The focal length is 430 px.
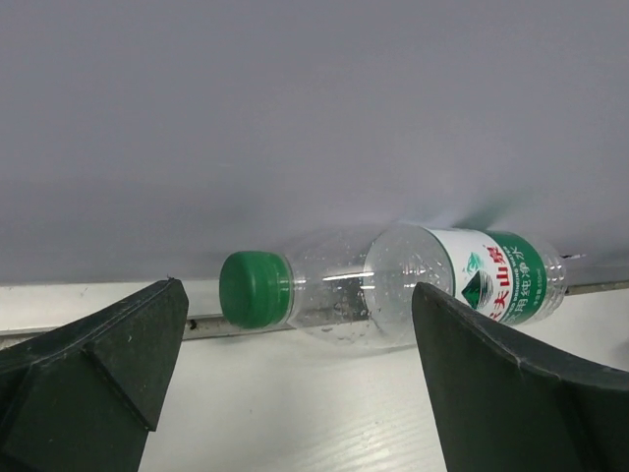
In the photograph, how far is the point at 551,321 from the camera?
35.4cm

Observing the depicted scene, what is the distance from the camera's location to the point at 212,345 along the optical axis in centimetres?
19.0

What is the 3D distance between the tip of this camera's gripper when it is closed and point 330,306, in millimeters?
39

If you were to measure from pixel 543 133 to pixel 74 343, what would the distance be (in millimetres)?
213

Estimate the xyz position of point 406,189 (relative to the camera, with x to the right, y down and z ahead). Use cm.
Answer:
(4.6, -2.3, 21.3)

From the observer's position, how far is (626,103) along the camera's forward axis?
0.206m

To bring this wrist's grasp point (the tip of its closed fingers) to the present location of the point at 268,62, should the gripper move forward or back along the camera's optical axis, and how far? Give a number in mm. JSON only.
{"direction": "back", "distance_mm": 24}

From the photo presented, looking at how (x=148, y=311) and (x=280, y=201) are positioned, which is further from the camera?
(x=280, y=201)

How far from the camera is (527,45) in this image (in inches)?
5.97

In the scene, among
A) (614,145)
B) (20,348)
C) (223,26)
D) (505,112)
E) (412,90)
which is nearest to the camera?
(20,348)

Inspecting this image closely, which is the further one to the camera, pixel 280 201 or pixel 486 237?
pixel 486 237

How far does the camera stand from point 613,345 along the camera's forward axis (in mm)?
387

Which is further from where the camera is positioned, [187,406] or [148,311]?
[187,406]

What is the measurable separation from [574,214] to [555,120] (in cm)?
15.3

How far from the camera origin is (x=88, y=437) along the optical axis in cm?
8.6

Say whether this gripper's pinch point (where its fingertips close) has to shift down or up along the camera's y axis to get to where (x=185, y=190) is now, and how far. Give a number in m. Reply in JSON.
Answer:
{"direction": "up", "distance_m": 0.036}

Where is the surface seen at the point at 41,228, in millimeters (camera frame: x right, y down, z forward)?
(-99, -3, 153)

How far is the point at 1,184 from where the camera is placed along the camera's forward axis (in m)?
0.132

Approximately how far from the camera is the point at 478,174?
0.224m

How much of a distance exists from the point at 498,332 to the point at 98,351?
0.087 metres

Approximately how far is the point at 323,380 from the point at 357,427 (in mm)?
27

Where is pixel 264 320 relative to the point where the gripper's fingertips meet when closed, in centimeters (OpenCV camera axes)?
(-1.4, 1.5, 2.0)

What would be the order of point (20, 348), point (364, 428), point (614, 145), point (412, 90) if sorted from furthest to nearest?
point (614, 145), point (364, 428), point (412, 90), point (20, 348)

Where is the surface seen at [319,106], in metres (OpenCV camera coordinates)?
(0.002, -0.044, 0.147)

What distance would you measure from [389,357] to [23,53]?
211 millimetres

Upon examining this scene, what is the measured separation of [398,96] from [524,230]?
0.712ft

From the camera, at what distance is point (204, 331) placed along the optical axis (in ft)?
0.629
